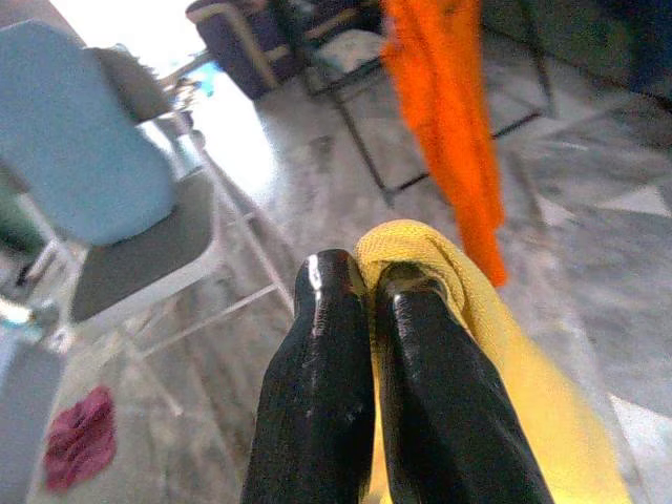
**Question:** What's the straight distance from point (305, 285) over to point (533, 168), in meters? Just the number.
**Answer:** 1.15

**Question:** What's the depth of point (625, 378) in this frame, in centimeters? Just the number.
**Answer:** 77

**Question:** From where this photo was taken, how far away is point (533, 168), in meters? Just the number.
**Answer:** 1.09

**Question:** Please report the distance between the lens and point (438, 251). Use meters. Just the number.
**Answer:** 0.09

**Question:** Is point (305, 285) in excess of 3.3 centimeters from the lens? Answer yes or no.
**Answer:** Yes

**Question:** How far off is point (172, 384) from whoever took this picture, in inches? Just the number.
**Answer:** 43

